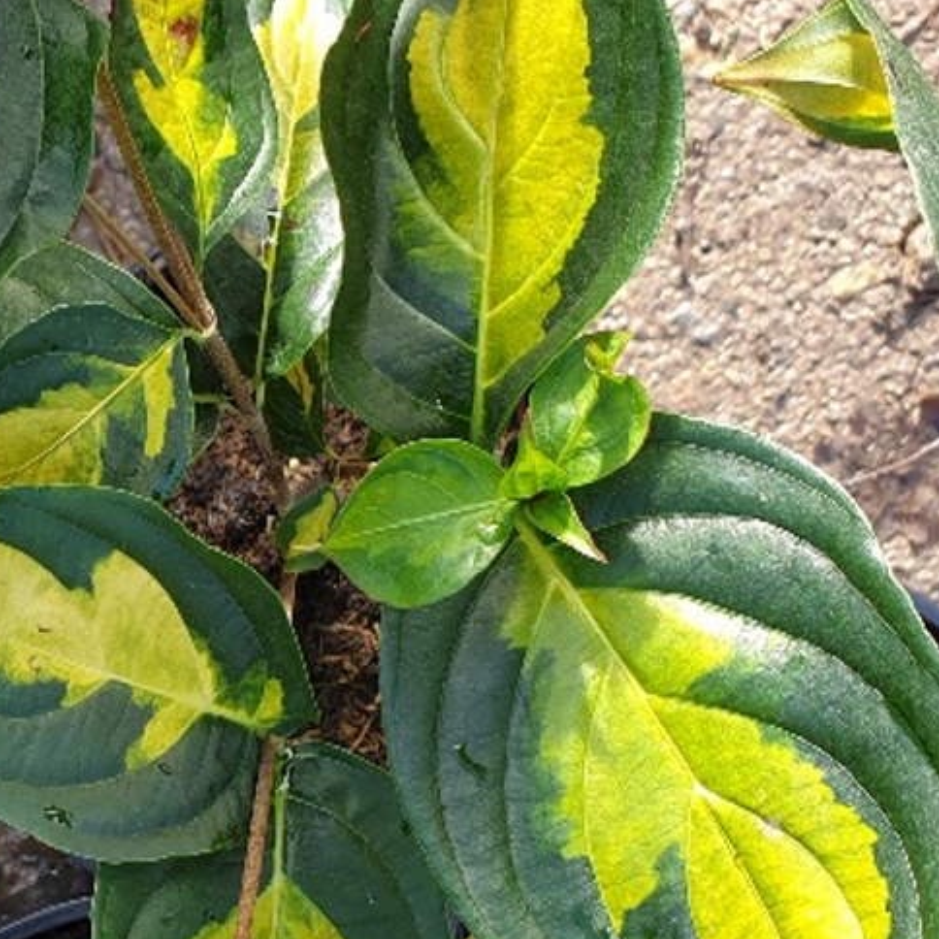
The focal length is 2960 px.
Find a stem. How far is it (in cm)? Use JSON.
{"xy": [191, 288], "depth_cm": 49.8}
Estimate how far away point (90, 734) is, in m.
0.48
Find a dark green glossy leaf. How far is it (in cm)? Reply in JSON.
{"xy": [703, 782], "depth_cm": 44.7}
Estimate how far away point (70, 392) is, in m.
0.49
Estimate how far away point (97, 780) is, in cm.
47.8
